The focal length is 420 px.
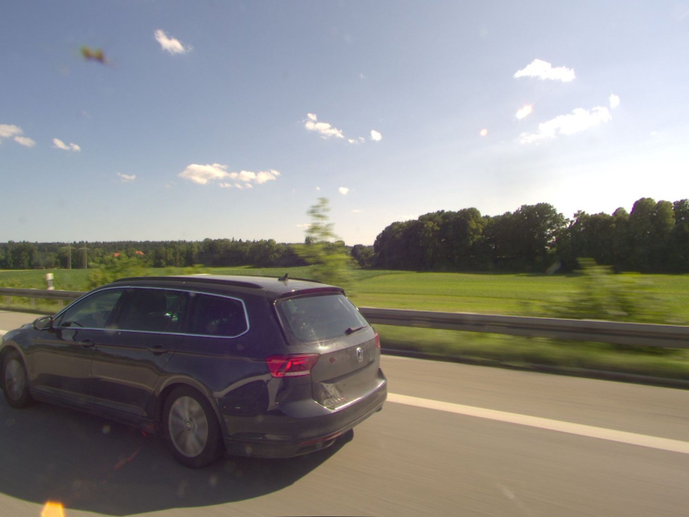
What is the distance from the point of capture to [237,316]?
312 cm

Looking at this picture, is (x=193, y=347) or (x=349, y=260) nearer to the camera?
(x=193, y=347)

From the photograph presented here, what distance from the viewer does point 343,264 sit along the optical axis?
13534 mm

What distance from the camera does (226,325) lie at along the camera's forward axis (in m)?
3.14

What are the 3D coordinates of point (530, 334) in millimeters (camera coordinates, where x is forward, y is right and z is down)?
(6925, 2957, 1174)

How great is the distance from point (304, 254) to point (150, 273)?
7855 mm

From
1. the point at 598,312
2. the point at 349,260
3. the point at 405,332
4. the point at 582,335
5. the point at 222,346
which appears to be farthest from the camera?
the point at 349,260

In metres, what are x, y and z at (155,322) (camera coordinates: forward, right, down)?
(3.52, -1.62, 0.52)

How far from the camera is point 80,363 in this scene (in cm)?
387

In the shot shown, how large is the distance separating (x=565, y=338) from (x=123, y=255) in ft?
59.3

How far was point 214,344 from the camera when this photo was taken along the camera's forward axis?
307 cm

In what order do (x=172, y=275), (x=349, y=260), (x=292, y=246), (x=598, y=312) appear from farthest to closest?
(x=172, y=275), (x=292, y=246), (x=349, y=260), (x=598, y=312)

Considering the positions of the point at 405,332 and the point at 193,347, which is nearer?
the point at 405,332

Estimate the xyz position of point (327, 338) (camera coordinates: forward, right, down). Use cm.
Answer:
(273, -12, 50)

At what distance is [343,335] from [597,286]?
8.87m

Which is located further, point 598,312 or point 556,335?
point 598,312

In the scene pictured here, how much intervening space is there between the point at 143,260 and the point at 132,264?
561 millimetres

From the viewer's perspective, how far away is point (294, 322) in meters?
2.85

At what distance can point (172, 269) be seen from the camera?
58.5 feet

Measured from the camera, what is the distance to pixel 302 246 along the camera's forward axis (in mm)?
14148

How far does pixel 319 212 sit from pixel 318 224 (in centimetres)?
45

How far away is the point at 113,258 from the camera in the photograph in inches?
729

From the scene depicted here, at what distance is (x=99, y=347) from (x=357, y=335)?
2.55 meters
